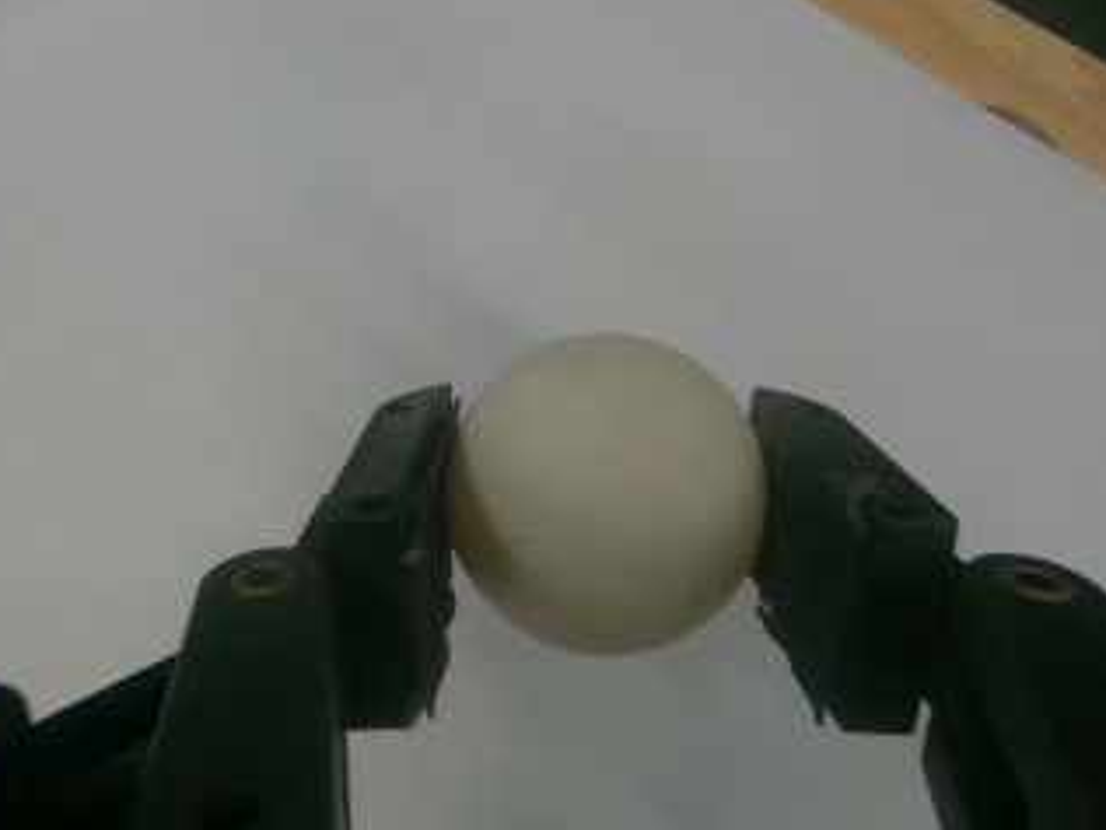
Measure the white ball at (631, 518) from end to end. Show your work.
Physical size: about 3.7 cm
Endpoints: (494, 380), (719, 606)
Size in the image = sqrt((719 - 494)^2 + (606 - 380)^2) = 319 px
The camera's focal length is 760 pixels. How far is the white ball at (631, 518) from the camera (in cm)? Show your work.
Distance = focal length * physical size / size in the image = 760 * 3.7 / 319 = 8.8 cm
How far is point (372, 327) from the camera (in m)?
0.242
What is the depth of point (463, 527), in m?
0.091
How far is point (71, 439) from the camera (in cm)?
21.8
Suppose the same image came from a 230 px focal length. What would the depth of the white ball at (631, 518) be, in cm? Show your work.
Distance = focal length * physical size / size in the image = 230 * 3.7 / 319 = 2.7 cm
